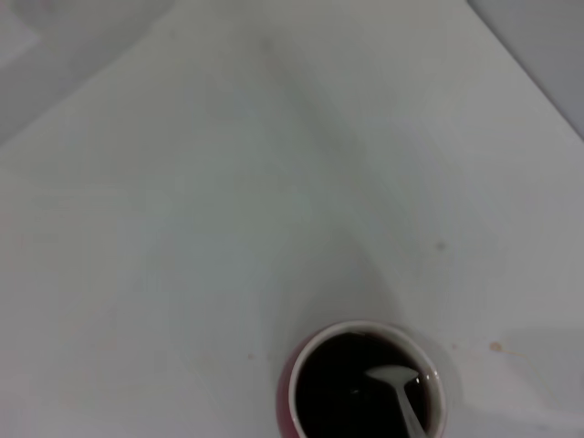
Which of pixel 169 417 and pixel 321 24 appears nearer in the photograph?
pixel 169 417

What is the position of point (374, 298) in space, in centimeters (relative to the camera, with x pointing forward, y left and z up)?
(38.1, -5.3, -5.4)

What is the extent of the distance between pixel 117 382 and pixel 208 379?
0.058 m

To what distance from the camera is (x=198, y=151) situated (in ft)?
1.366

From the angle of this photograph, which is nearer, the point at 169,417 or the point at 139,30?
the point at 169,417

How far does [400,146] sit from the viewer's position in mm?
423

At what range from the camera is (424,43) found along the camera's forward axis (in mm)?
457

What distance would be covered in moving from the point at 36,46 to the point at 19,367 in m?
0.250

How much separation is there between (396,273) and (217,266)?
12.5cm

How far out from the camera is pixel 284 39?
454 mm

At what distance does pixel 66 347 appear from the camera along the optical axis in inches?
14.31

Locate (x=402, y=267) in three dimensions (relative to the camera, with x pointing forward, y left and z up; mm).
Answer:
(389, -74, -33)

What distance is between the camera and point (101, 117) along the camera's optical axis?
0.424 metres

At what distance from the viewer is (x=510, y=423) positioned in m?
0.356

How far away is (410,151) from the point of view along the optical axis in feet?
1.382

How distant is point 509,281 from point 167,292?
0.237m

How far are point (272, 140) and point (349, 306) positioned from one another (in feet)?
0.454

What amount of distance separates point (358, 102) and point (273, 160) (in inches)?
3.29

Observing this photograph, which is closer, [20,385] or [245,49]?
[20,385]

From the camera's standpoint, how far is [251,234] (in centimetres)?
39.4

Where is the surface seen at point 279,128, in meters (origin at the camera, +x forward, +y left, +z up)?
(0.425, 0.014, 0.071)
